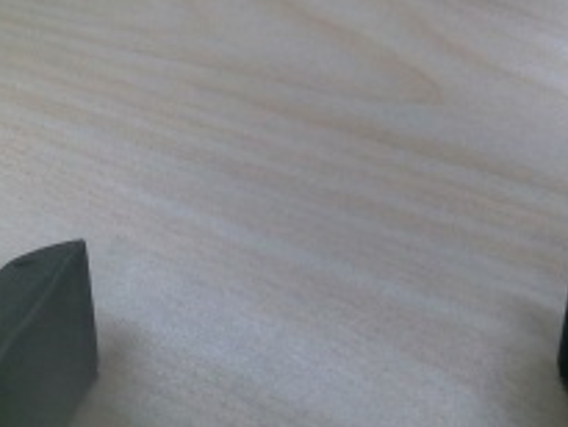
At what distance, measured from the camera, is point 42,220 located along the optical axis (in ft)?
0.422

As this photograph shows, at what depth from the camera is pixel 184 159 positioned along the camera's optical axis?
13.6cm

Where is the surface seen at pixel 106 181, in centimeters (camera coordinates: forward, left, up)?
(13.3, 3.9, 0.7)

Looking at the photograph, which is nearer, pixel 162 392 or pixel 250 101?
pixel 162 392

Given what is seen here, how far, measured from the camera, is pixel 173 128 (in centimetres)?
14.0

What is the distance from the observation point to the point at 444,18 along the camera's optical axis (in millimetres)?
157

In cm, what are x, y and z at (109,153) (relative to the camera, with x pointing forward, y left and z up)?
(13.7, 4.0, 1.3)

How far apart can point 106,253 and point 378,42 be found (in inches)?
3.27

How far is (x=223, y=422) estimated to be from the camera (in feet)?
0.355

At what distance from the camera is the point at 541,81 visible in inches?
5.79

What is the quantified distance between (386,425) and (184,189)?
6.4 centimetres

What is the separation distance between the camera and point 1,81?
0.145m

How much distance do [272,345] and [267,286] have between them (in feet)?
0.040

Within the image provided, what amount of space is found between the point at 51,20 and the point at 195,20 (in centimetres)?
3.7

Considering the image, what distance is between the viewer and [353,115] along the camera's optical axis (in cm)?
14.2

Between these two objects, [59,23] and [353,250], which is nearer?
[353,250]

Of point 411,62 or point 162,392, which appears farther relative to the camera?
point 411,62

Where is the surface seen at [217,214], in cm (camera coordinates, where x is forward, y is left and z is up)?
(12.9, 1.4, 0.0)

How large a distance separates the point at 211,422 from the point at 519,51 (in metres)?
0.115

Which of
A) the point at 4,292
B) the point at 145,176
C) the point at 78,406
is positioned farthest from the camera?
the point at 145,176

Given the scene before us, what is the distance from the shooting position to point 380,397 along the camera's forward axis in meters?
0.110

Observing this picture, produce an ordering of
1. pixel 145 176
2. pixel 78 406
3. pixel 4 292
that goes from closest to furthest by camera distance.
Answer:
pixel 4 292 < pixel 78 406 < pixel 145 176

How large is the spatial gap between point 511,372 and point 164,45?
10.8cm
